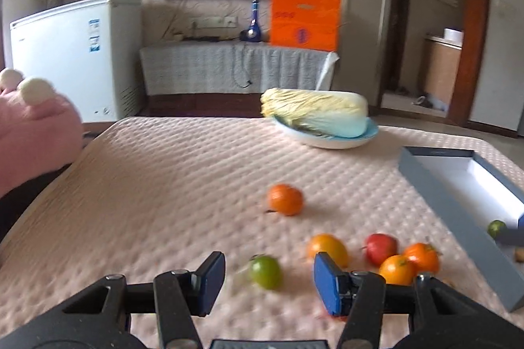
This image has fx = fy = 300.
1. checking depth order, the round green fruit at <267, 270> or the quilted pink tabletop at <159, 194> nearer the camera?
the round green fruit
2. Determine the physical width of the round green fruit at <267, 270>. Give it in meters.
roughly 0.028 m
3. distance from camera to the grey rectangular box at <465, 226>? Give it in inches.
roughly 11.5 in
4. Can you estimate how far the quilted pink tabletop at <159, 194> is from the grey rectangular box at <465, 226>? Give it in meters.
roughly 0.378 m
